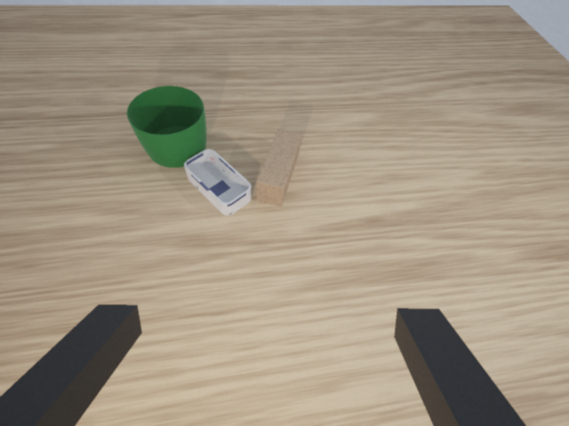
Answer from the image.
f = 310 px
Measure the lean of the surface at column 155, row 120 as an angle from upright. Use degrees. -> 7 deg
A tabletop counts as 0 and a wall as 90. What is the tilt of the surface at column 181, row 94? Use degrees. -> 89 deg
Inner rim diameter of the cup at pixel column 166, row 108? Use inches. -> 3.8 inches
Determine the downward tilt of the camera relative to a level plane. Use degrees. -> 57 deg
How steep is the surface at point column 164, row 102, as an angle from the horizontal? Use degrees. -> 86 deg
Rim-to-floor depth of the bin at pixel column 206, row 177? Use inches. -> 0.9 inches
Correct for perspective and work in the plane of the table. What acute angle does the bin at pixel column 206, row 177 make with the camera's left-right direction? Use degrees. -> 46 deg
